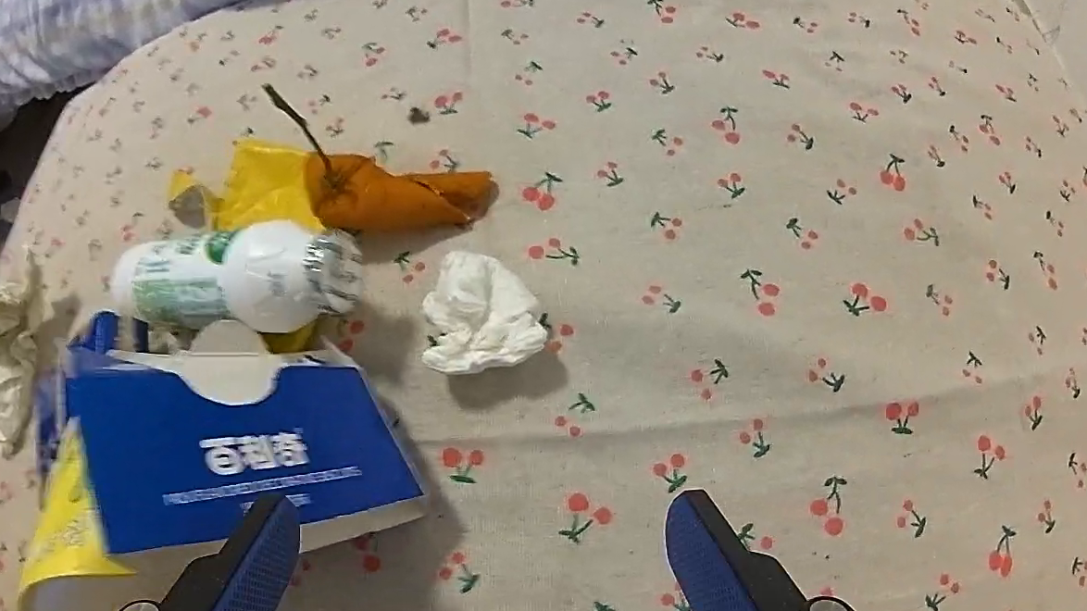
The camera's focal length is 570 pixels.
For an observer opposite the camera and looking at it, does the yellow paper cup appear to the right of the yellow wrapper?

Yes

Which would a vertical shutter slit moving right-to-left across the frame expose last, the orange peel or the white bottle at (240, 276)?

The white bottle

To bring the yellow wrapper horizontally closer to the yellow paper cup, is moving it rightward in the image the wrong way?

Yes

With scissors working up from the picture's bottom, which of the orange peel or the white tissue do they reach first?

The white tissue

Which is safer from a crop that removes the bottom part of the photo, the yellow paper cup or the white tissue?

The white tissue

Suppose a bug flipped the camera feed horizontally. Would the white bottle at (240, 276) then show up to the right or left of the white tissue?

Right

